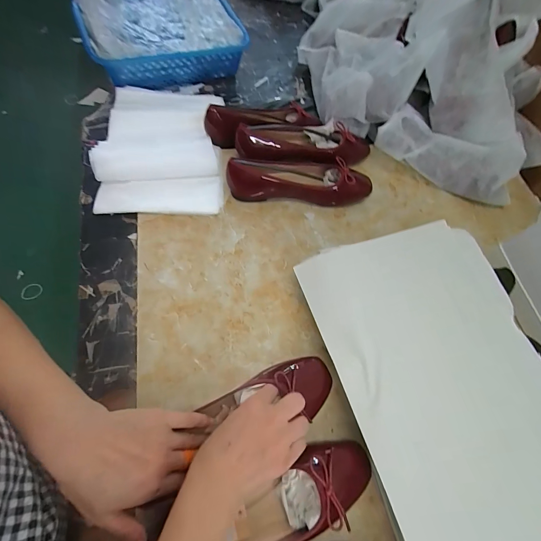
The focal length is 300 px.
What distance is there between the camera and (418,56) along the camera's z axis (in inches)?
20.88

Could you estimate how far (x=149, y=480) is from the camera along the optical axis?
0.895ft

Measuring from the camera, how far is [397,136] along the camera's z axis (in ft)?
1.788

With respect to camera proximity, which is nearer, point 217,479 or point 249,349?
point 217,479

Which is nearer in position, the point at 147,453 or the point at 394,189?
the point at 147,453

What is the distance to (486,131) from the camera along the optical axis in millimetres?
542

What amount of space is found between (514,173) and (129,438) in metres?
0.723

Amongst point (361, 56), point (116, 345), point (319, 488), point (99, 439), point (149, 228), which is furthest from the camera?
point (361, 56)

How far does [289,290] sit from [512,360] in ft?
1.086

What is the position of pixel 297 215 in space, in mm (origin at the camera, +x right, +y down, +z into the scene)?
(49, -99, 535)

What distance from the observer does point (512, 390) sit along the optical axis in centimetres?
41.7

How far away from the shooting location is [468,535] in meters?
0.326

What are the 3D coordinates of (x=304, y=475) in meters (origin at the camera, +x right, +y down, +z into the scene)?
(0.038, 0.226, 0.330)

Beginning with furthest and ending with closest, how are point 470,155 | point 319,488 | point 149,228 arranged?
point 470,155 > point 149,228 > point 319,488

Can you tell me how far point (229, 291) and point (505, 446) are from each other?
41.2 cm

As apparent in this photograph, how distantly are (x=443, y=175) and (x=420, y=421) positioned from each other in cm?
44.0

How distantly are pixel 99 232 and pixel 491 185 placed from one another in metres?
0.701

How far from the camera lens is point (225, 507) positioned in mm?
260

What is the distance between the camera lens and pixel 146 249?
465 millimetres

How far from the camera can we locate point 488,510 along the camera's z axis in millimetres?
338

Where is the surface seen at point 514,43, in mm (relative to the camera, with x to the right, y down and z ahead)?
(428, -397, 524)

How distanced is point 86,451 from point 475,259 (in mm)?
533
